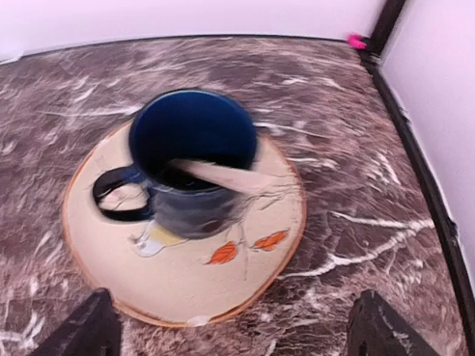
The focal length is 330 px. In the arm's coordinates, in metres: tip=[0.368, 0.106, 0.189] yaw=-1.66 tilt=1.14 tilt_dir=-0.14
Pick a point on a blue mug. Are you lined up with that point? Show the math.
Blue mug: pixel (186, 123)
Spot straight below the gripper: (209, 349)
Offset right in the image ≈ -0.025 m
Offset up in the image ≈ 0.155 m
Image right, in the arm's axes = (cos(yaw), sin(yaw)) = (cos(-1.66), sin(-1.66)) = (-0.089, -0.996)
Image up, in the arm's axes = (-sin(yaw), cos(yaw)) = (0.996, -0.089)
Move = offset right · image right + offset up · image up = -0.025 · (-0.089, -0.996) + 0.155 · (0.996, -0.089) = (0.157, 0.011) m
Target = tip + move = (0.368, 0.106) + (0.157, 0.011) = (0.525, 0.117) m
Length of the move = √(0.157² + 0.011²) = 0.157 m
Lined up (within 0.02 m)? 0.157 ≥ 0.02, so no
